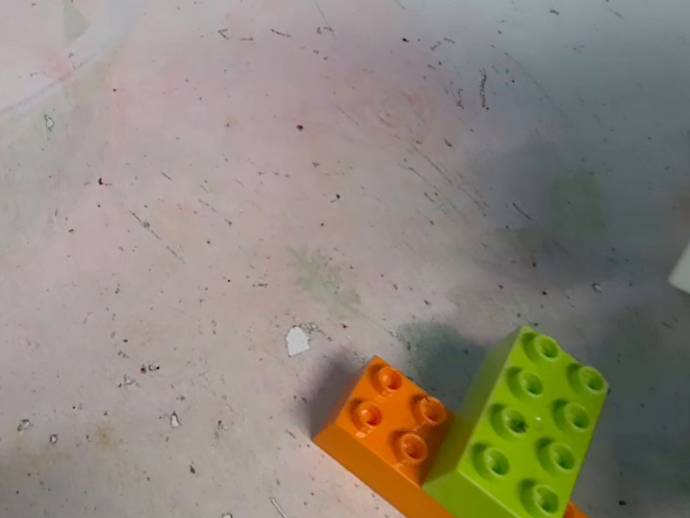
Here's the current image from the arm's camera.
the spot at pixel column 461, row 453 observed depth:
21.9 cm
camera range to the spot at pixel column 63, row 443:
19.7 cm
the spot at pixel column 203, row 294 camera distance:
24.9 cm
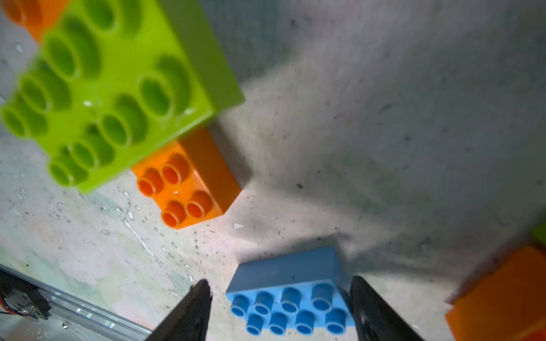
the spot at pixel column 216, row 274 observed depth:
13.5 cm
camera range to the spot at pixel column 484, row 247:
7.7 cm
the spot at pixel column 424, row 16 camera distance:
5.4 cm
